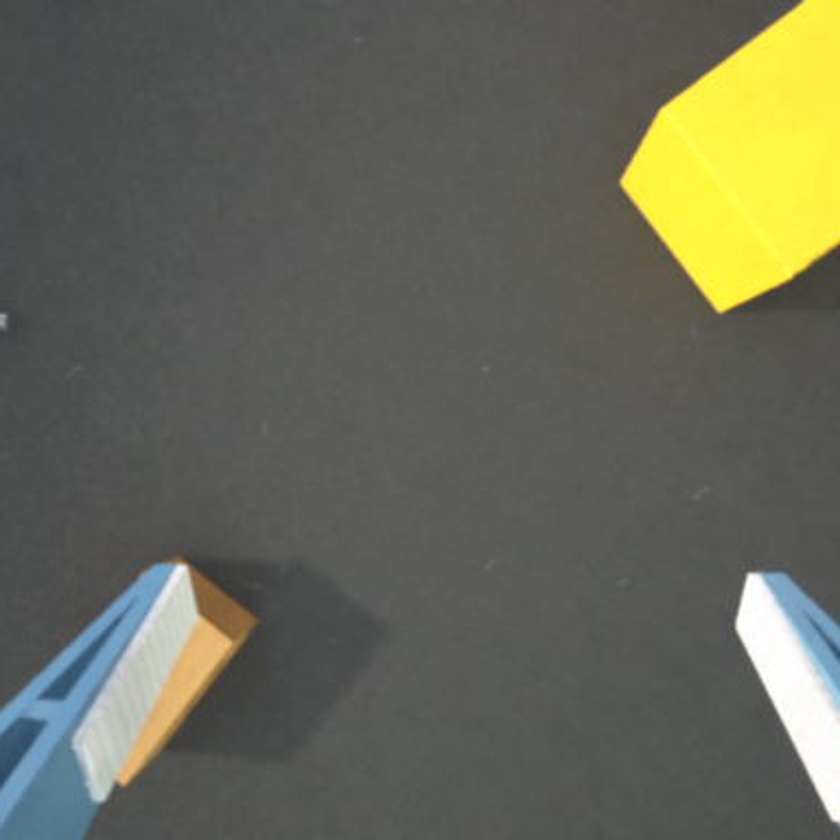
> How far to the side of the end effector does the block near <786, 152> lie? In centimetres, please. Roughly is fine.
Right by 7 centimetres.
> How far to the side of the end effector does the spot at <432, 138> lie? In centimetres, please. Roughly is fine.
Left by 1 centimetre.
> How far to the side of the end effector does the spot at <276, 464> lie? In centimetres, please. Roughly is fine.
Left by 6 centimetres.
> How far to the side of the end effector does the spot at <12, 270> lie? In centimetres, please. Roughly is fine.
Left by 15 centimetres.
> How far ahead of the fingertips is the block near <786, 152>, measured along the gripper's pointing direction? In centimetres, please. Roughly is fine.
Around 8 centimetres.
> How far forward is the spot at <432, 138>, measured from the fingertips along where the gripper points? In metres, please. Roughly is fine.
Around 0.14 metres.
